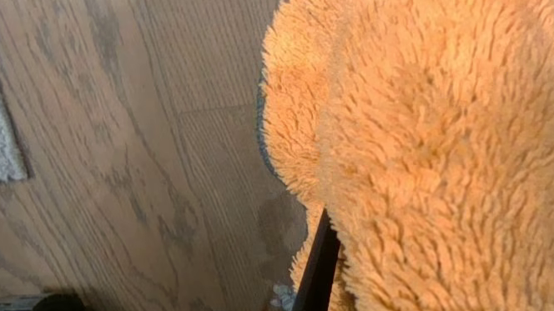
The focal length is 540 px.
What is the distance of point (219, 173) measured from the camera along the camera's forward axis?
50.4 cm

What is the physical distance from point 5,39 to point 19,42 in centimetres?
1.1

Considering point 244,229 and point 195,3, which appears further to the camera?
point 244,229

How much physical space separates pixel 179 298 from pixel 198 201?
0.11 m

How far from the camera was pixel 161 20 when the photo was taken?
467mm

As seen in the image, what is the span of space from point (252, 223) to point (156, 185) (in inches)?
3.69

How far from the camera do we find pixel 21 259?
56.7 cm

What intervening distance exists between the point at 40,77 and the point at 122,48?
0.08m

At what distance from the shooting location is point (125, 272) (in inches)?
21.81

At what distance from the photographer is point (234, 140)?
0.49 metres

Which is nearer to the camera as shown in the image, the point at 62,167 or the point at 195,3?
the point at 195,3

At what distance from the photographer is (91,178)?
52.4 centimetres

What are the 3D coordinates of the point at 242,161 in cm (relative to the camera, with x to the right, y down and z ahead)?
(-3.0, 0.5, 49.7)

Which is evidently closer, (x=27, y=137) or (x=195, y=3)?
(x=195, y=3)

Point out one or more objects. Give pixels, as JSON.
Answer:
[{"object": "orange cloth", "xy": [460, 66]}]

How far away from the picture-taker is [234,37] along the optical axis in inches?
18.16

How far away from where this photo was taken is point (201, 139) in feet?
1.63

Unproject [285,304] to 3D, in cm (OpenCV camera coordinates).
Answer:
(0.9, 15.0, 54.0)
